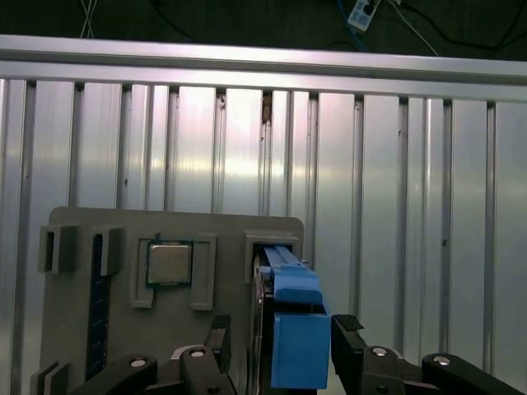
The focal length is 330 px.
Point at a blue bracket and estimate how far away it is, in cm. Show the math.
Pixel: (302, 333)
Edge pixels: (274, 318), (329, 316)
Size in the image = √((329 − 274)² + (318 − 316)²) = 55 px
True size ≈ 2.0 cm
Distance = focal length × true size / size in the image = 330 × 2.0 / 55 = 12.0 cm
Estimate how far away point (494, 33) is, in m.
1.181
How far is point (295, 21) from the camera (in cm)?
112.6
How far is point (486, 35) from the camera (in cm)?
117.9
